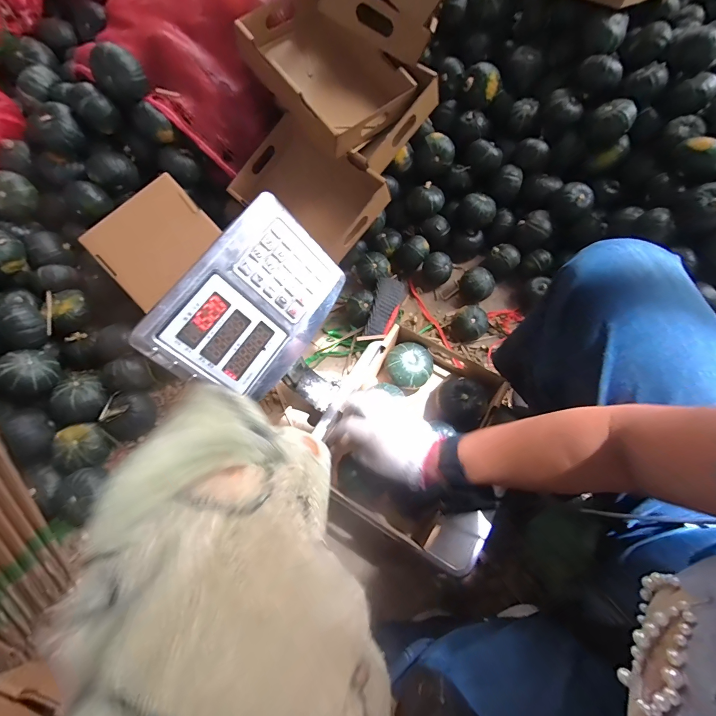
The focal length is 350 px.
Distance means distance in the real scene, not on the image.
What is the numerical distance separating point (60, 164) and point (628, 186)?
1.19 meters

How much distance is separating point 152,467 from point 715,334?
49.1 centimetres

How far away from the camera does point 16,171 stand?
763mm

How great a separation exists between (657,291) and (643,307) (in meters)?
0.02

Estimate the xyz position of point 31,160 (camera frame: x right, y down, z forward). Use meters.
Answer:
(-0.718, -0.435, 0.767)

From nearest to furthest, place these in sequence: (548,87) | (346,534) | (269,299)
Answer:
(269,299) → (346,534) → (548,87)

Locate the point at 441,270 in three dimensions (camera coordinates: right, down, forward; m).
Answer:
(0.189, -0.198, 0.789)

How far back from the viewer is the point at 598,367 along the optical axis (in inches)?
14.51

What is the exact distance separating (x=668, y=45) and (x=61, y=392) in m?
1.32

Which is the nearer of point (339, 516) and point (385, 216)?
point (339, 516)

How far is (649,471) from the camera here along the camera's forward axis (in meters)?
0.29

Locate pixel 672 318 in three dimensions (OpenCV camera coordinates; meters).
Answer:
(0.302, -0.038, 0.335)

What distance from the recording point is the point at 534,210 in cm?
77.6

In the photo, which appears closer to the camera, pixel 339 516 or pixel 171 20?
pixel 339 516

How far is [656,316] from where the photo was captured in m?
0.34

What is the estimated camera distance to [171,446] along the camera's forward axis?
0.647 ft

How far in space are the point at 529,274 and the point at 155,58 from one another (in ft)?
2.98

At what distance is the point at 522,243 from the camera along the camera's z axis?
787 millimetres

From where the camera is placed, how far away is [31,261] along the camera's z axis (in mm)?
751

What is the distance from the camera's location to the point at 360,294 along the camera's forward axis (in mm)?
769

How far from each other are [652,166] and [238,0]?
35.33 inches

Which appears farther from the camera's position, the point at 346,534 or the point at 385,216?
the point at 385,216

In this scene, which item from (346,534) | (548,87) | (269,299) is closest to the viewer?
(269,299)
